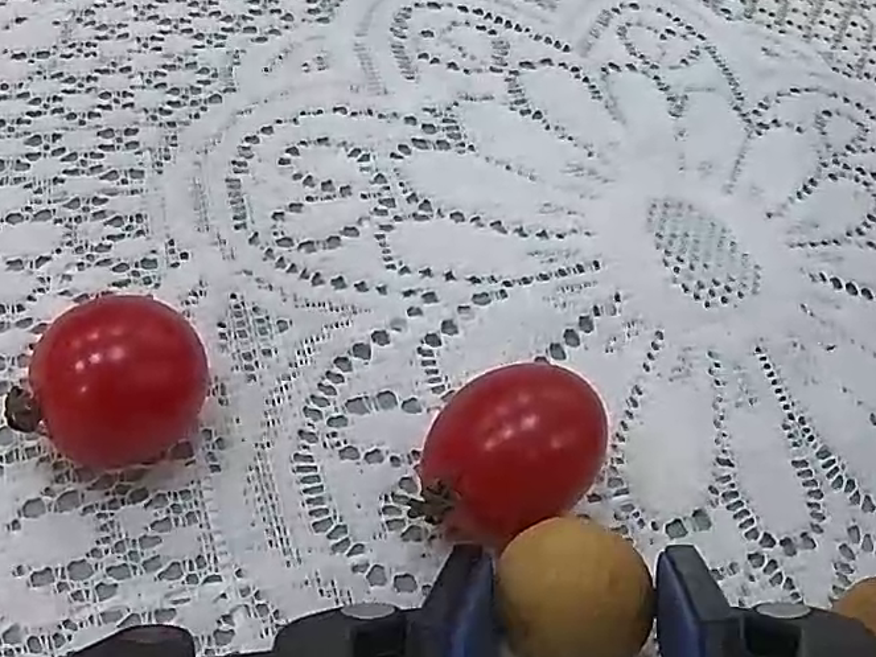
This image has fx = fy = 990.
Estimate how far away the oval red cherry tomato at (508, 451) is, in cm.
17.6
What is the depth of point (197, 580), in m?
0.158
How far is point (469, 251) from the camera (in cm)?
22.4
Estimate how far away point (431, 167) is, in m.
0.240
